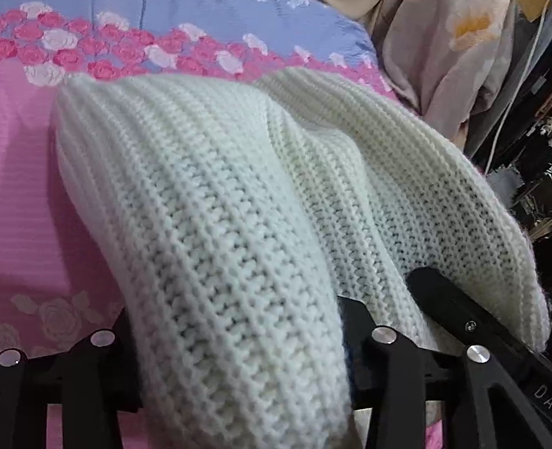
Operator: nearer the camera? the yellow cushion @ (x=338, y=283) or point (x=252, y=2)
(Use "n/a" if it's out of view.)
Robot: n/a
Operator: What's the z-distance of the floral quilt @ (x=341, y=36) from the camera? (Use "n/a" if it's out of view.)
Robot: 554 mm
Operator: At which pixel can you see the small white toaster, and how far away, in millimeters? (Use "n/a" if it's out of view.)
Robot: n/a
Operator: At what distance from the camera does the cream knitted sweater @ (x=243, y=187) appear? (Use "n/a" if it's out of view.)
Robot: 97 mm
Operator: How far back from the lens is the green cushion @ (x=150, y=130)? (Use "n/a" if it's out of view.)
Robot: n/a
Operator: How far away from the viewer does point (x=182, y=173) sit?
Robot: 95 mm
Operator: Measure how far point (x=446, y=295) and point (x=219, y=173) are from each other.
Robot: 110 mm
